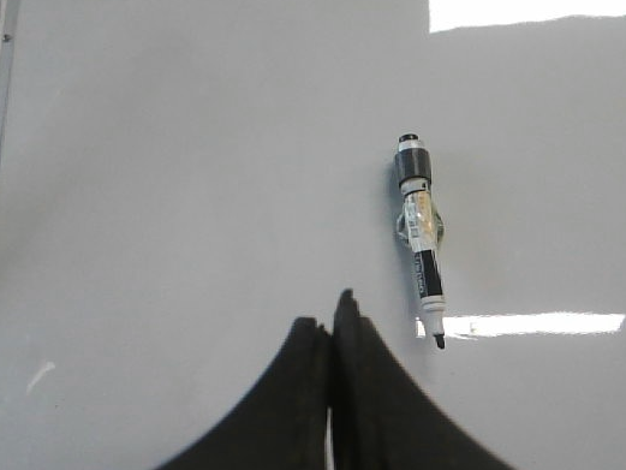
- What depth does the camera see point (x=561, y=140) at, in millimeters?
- 391 mm
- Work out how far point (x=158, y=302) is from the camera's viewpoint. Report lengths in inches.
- 15.5 in
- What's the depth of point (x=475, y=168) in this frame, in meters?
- 0.393 m
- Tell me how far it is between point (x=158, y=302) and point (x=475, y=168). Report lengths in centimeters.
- 22.9 cm
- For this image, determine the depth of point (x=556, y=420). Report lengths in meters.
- 0.352 m
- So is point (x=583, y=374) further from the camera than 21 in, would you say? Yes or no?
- no
